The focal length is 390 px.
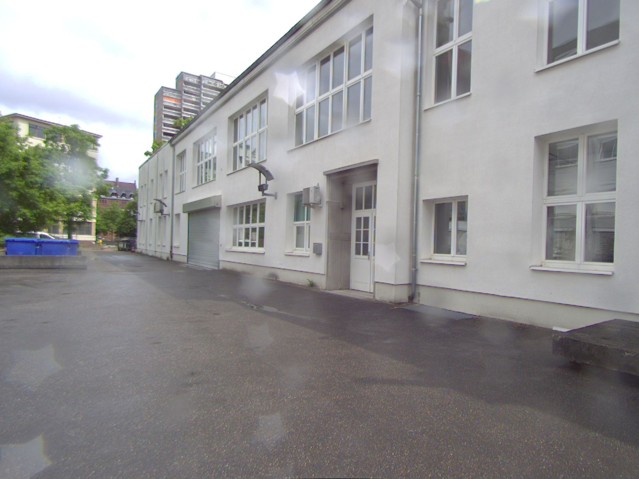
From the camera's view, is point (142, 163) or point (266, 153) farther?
point (142, 163)

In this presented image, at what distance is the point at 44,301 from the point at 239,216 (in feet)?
41.3

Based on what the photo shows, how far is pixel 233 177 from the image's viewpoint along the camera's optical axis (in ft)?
62.2

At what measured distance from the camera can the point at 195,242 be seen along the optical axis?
79.8 ft

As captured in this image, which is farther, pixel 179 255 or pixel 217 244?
pixel 179 255

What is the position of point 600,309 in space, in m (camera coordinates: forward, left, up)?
(6.24, -4.61, -1.11)

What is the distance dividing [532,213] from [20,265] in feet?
59.4

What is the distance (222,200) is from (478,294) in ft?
49.2

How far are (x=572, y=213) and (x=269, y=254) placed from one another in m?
10.8

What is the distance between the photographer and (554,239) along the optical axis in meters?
7.82

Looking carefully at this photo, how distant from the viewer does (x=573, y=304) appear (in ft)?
21.7

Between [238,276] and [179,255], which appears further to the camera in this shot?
[179,255]

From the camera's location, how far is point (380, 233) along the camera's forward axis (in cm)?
999

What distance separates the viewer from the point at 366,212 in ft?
38.8

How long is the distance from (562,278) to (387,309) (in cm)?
405

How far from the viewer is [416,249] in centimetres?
968

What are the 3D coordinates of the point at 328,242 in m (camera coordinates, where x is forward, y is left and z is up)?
(12.19, -0.29, -0.08)

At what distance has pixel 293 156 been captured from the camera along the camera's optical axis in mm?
13965

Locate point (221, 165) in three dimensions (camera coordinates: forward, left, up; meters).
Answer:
(20.62, 5.10, 3.70)

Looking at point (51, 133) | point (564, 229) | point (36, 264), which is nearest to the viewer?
point (564, 229)

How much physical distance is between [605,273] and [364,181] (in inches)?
276

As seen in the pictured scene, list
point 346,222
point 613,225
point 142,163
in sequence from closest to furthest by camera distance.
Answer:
point 613,225
point 346,222
point 142,163

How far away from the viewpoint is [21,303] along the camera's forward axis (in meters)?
8.65
